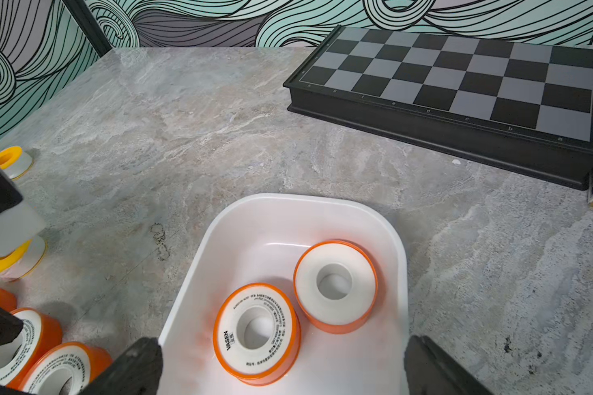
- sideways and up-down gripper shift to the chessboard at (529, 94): Right by 0.277 m and up by 0.046 m
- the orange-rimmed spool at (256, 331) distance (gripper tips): 0.151 m
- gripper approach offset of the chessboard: 0.257 m
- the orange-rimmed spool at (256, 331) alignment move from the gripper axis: Left by 0.019 m and down by 0.113 m
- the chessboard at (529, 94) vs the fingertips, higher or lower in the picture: Higher
